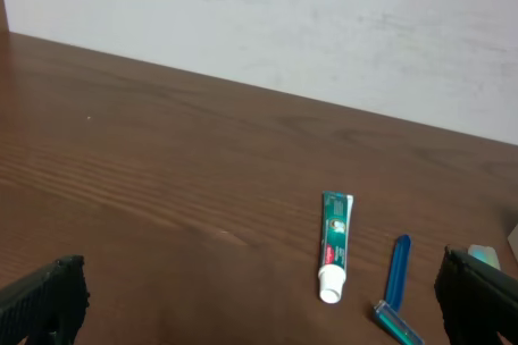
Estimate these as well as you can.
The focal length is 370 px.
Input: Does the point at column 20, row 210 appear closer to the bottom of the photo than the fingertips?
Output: no
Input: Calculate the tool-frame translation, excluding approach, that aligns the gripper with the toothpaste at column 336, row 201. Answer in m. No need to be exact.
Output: 0.08 right, 0.15 down
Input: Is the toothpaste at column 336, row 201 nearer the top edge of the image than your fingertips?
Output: yes
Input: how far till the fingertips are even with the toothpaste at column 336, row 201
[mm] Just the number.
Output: 237
